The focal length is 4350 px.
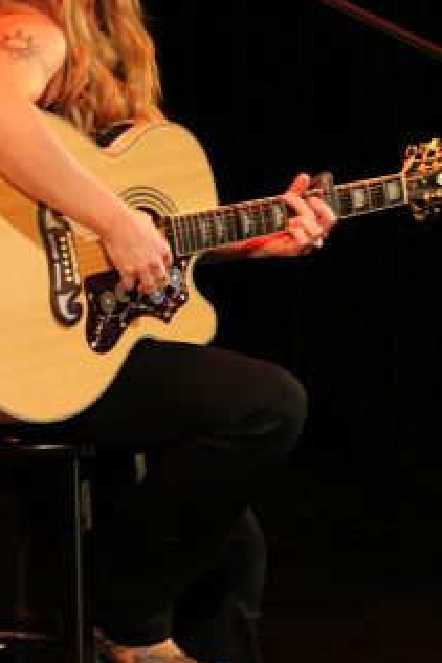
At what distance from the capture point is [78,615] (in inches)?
289

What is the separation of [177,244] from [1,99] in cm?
62

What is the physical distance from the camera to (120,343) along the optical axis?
7.42 meters

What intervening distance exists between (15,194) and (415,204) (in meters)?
1.31

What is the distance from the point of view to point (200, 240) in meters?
7.69

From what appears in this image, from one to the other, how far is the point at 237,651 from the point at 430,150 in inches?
42.7

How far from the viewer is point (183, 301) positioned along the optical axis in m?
7.68

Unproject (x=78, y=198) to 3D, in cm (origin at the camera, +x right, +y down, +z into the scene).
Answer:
(-23, -22, 717)

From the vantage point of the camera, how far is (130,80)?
26.2 ft

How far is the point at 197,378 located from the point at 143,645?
481mm

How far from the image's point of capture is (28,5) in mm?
7689

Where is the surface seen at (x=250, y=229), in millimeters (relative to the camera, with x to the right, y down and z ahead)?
(53, -182, 7813)

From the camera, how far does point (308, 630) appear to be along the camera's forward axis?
1252 centimetres

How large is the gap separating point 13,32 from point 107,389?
63cm

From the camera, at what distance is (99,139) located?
762 centimetres

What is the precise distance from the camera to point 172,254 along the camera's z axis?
7.62 meters

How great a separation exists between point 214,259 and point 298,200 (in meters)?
0.22

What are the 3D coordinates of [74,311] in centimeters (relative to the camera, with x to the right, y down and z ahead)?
(-25, -3, 730)
